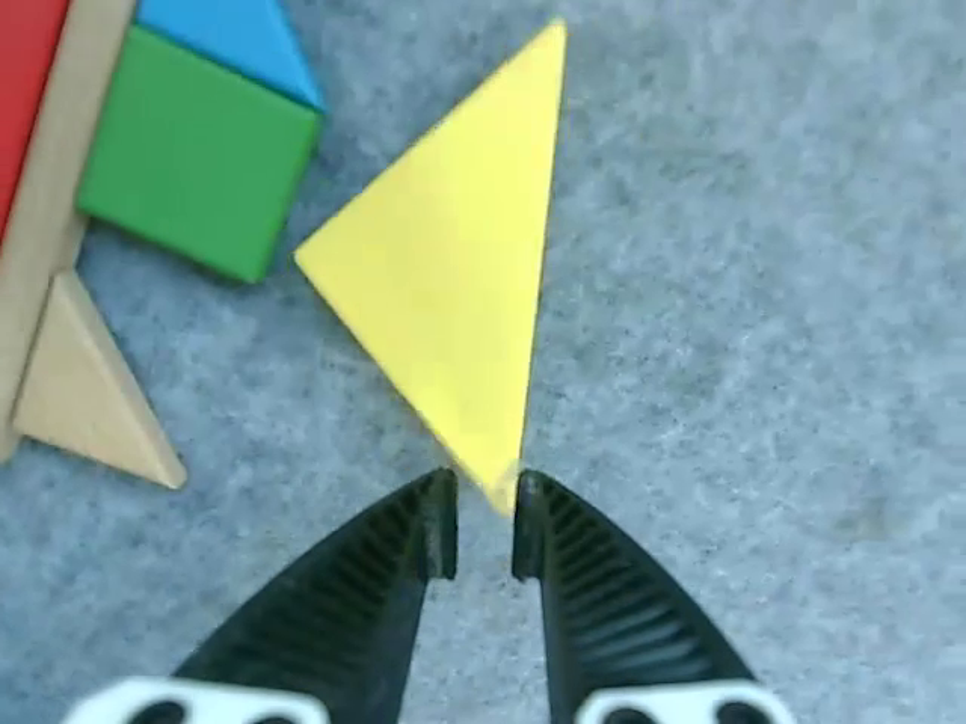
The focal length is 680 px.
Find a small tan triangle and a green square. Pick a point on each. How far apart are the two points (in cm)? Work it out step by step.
Small tan triangle: at (83, 392), depth ≈ 13.7 cm
Green square: at (198, 150), depth ≈ 12.7 cm
Difference across the image ≈ 5.3 cm
Depth difference = 13.7 - 12.7 = 1.0 cm
Total distance = √(difference across the image² + depth difference²) = √(5.3² + 1.0²) = 5.4 cm
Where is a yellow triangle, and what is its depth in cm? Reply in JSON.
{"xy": [444, 264], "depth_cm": 13.4}
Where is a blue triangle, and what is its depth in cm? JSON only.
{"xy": [227, 39], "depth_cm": 12.2}
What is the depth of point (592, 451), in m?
0.156
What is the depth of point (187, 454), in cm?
15.0
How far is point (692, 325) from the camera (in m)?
0.150
